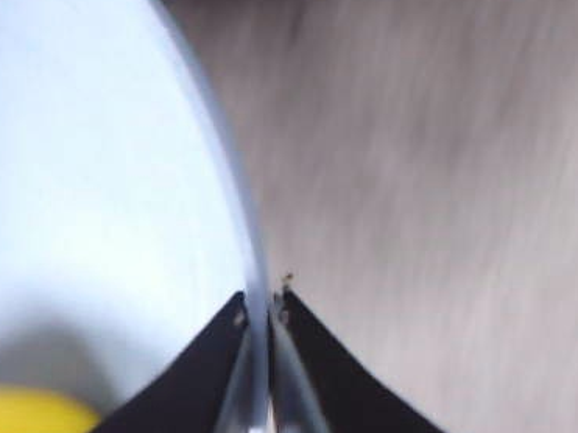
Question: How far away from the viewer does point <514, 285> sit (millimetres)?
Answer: I'd estimate 221 mm.

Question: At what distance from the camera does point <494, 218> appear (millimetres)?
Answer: It's roughly 220 mm from the lens.

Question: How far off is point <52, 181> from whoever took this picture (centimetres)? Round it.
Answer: It's 17 cm away.

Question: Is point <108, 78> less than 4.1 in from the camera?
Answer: No.

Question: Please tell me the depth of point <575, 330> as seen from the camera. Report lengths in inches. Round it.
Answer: Point <575, 330> sits about 8 in away.

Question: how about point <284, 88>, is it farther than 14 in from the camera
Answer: No.

